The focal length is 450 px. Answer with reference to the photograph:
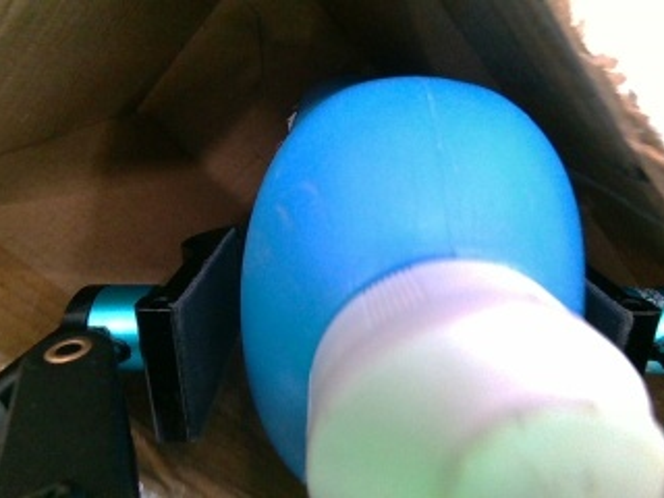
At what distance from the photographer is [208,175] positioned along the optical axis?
8.10 inches

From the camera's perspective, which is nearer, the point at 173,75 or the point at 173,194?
the point at 173,194

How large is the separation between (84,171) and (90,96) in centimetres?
2.2

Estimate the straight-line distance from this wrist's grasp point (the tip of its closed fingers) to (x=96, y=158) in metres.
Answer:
0.096

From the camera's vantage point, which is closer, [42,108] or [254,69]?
[42,108]

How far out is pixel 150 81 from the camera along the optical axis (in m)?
0.187

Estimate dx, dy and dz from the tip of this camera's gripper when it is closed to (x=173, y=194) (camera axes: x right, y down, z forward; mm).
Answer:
(-69, -28, 52)

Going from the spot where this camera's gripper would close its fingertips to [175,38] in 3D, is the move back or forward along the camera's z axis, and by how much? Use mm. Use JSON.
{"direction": "forward", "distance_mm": 58}

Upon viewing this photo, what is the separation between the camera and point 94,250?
10.8 cm

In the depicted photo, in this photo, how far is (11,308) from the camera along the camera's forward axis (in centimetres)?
7.6

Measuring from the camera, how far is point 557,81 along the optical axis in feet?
0.230

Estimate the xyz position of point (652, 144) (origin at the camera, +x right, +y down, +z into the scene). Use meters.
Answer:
(0.045, -0.015, 0.062)

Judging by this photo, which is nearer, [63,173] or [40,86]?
[40,86]

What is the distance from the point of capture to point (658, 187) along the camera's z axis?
0.221ft

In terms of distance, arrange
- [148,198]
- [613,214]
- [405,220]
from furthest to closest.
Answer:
1. [148,198]
2. [613,214]
3. [405,220]

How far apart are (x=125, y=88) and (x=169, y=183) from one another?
0.119 ft

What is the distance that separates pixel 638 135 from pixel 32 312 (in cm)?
9.7

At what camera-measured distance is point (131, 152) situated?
16.4cm

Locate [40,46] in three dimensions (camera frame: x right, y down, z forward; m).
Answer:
(-0.053, -0.037, 0.082)

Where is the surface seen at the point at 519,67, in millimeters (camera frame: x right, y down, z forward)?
(31, -30, 74)

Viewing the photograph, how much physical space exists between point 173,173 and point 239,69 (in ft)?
0.194

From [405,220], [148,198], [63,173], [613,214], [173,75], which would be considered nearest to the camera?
[405,220]

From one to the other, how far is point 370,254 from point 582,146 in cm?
4.0

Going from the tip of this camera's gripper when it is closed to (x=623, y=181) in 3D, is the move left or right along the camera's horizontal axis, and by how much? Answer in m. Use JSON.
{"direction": "right", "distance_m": 0.039}

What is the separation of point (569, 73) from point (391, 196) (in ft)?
0.102

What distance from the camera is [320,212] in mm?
70

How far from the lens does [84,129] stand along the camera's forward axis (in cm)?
15.1
